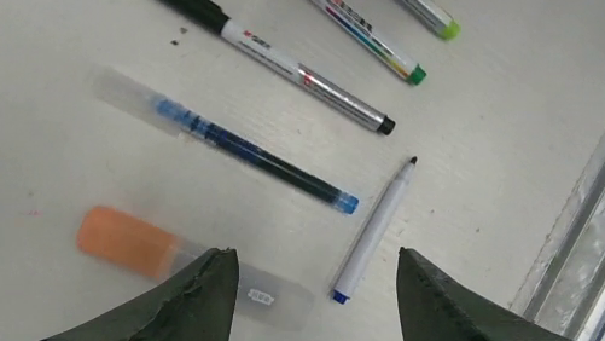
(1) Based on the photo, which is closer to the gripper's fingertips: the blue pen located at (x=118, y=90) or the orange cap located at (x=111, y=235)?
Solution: orange cap
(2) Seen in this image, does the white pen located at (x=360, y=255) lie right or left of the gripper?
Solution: right
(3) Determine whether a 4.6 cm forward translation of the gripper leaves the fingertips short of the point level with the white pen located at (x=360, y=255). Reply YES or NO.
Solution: YES.
